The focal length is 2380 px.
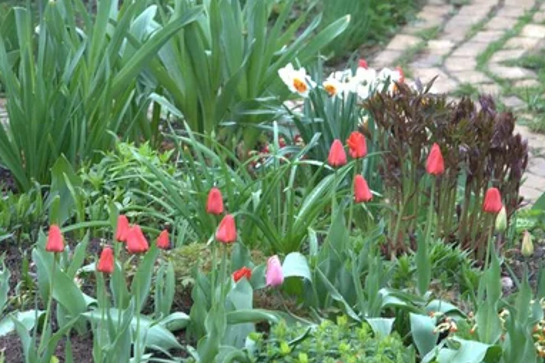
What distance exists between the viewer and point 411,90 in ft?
28.9

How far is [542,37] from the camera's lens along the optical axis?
15344 mm

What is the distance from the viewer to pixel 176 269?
796cm

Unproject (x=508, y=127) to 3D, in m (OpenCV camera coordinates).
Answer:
(0.84, -0.19, 8.48)

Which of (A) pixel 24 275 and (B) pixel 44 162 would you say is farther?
(B) pixel 44 162

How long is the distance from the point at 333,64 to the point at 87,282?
671cm

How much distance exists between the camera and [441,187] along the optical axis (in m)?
8.72

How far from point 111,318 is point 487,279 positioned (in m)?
1.15

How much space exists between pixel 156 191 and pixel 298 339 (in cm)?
250

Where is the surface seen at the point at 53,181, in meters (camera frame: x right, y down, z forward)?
(-0.82, 0.00, 8.93)

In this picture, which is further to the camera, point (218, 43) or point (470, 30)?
point (470, 30)

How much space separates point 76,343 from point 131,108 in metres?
3.18

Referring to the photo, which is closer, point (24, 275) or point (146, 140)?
point (24, 275)

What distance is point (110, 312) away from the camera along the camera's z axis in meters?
7.27

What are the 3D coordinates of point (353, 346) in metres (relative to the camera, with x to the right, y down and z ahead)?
(0.24, 0.49, 6.99)

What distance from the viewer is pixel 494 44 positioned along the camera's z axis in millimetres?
15196

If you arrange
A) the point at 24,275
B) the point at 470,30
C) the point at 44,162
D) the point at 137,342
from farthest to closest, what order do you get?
1. the point at 470,30
2. the point at 44,162
3. the point at 24,275
4. the point at 137,342

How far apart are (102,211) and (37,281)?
55.0 inches

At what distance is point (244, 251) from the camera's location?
25.3 feet

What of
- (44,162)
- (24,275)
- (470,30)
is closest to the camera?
(24,275)

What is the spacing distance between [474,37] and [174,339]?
8.57 m

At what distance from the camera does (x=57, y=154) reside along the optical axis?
9.41m

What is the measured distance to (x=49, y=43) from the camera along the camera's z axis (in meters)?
9.47
